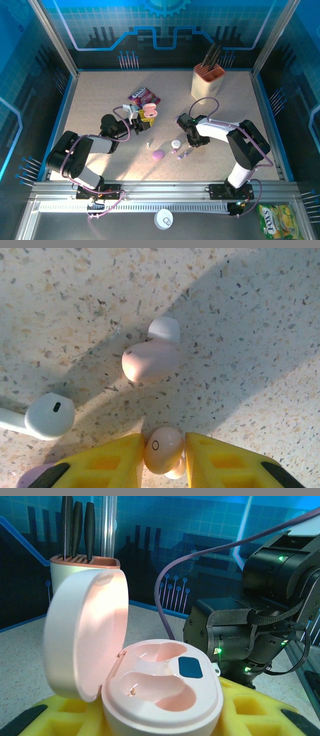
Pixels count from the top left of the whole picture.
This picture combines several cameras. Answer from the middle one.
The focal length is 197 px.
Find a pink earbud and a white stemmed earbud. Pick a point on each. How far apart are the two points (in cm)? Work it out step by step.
Pink earbud: at (162, 448), depth: about 8.4 cm
White stemmed earbud: at (47, 416), depth: about 6.6 cm
Difference across the image: about 4.3 cm
Depth difference = 8.4 - 6.6 = 1.8 cm
Total distance = sqrt(difference across the image^2 + depth difference^2) = sqrt(4.3^2 + 1.8^2) = 4.7 cm
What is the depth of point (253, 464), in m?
0.06
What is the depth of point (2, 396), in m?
0.07
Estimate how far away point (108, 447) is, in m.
0.07
